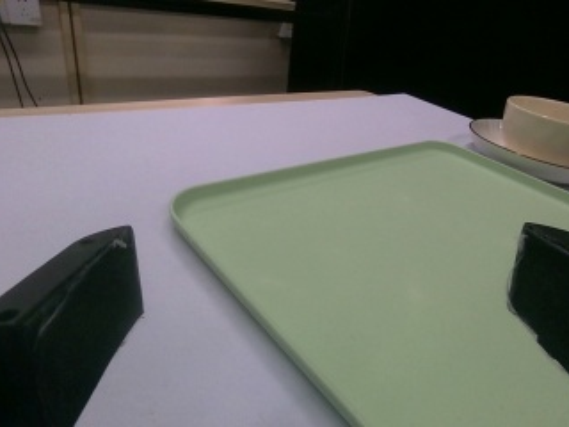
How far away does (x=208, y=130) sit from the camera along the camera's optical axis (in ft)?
1.410

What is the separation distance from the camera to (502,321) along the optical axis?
0.228 m

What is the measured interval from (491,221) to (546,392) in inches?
6.96

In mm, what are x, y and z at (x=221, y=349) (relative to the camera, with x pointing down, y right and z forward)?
(65, -30, 185)

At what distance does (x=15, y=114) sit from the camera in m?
0.424

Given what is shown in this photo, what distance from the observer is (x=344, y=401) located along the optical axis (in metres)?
0.158

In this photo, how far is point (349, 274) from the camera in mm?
244

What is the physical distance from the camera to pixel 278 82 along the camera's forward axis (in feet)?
6.308

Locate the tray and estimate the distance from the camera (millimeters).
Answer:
(408,258), 269 millimeters

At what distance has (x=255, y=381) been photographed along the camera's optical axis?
0.173 metres

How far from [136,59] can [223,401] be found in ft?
5.195

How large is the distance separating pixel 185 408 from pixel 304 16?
149.7 cm

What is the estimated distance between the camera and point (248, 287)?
0.725 feet

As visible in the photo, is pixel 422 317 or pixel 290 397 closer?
pixel 290 397

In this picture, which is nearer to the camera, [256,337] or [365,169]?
[256,337]

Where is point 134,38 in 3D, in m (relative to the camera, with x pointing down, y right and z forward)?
(-0.661, -0.567, 1.443)

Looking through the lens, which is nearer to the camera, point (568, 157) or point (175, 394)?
point (175, 394)

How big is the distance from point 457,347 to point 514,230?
0.171 metres
